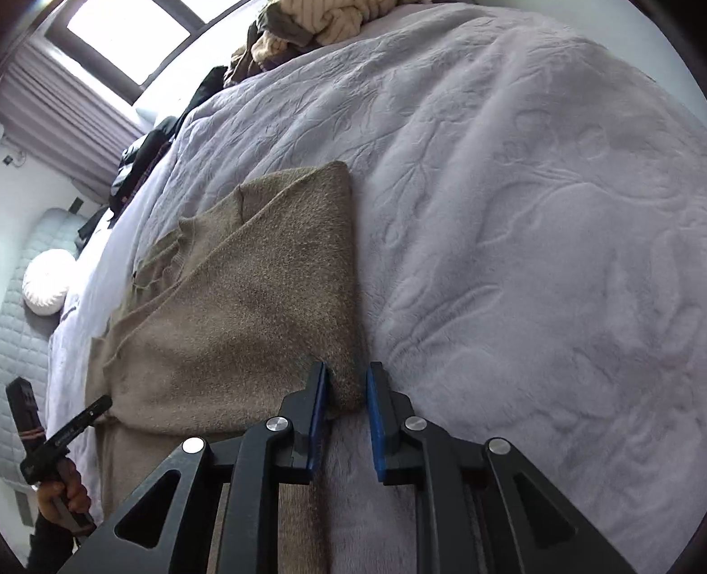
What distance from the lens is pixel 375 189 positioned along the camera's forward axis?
0.152 meters

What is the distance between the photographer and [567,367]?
6.7 cm

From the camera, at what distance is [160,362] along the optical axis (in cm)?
17.8

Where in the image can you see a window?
[129,39]

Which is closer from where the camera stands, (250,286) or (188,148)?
(250,286)

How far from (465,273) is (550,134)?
85mm

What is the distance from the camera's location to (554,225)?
86mm

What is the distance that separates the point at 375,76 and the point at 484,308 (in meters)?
0.216

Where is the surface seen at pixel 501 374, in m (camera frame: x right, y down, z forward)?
(0.050, 0.029, 0.081)

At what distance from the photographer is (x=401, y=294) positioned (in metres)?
0.118

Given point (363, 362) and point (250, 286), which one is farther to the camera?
point (250, 286)

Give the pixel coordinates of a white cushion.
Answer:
[48, 282]

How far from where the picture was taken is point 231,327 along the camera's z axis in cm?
14.9

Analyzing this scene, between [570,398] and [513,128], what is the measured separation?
12.5 centimetres

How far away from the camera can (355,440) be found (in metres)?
0.100

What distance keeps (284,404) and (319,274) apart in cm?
6.6

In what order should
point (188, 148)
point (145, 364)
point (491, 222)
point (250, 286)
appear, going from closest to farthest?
point (491, 222) < point (250, 286) < point (145, 364) < point (188, 148)

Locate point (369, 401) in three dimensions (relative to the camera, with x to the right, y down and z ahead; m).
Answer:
(0.006, 0.042, 0.094)

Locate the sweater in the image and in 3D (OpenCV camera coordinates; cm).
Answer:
[263, 282], at (-5.1, -0.3, 15.1)

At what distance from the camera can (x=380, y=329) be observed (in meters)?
0.117
